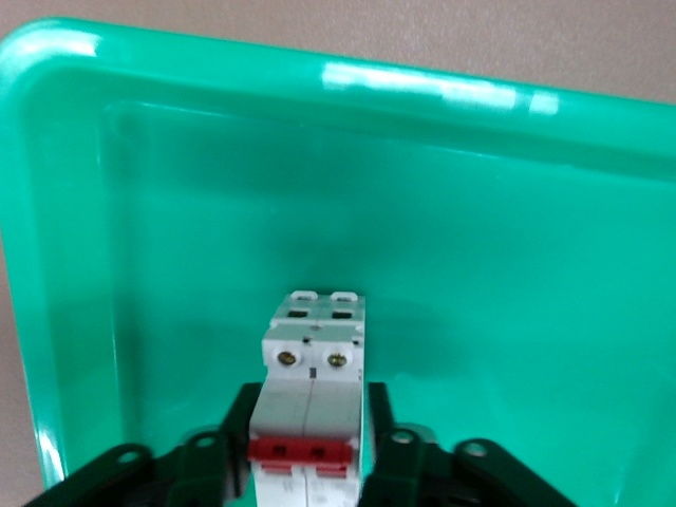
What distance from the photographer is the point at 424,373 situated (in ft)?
0.630

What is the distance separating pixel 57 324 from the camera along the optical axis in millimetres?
170

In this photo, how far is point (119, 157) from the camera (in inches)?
6.58

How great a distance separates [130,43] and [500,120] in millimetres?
120

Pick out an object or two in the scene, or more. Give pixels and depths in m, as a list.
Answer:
- breaker [313,369]: 0.149 m
- tray floor [475,265]: 0.171 m

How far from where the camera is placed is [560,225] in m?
0.163

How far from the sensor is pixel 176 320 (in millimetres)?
193

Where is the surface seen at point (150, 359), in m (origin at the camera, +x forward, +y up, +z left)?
(0.202, -0.052, 0.094)

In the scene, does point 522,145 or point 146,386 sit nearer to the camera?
point 522,145

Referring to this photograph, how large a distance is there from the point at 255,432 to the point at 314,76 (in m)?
0.115

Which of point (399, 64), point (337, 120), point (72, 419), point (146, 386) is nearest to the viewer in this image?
point (399, 64)

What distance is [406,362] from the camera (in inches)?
7.51

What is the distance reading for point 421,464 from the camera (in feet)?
0.344

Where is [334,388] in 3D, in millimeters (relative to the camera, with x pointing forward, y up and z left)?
(147, -48, 2)

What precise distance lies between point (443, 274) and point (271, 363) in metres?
0.080

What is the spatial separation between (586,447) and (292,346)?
0.530ft

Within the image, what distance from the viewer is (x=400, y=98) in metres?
0.131

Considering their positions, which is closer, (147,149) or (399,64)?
(399,64)
